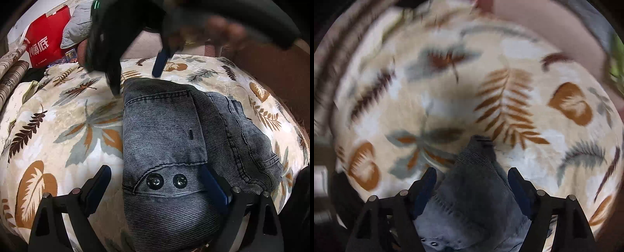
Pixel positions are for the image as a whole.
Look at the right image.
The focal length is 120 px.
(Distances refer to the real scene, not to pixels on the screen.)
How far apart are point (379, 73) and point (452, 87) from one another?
19.4 cm

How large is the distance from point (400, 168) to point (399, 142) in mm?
46

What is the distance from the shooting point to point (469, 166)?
0.161 metres

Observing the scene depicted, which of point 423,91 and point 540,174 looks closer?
point 540,174

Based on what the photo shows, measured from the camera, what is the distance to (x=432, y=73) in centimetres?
20.6

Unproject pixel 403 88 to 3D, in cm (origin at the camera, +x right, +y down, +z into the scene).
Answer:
(-13.9, -9.7, 20.3)

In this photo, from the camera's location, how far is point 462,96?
0.641 feet

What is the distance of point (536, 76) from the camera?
200mm

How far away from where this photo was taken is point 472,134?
0.611 feet

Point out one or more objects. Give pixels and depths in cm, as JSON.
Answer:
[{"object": "pants", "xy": [475, 174], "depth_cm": 16.0}]

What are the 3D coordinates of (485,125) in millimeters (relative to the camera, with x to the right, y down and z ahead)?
(24, -17, 188)

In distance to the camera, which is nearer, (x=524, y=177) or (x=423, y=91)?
(x=524, y=177)

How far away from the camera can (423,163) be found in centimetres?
18.1

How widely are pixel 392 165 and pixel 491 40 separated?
351mm

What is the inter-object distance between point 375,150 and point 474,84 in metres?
0.237

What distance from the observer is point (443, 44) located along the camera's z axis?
220mm

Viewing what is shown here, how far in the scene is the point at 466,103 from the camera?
194 mm
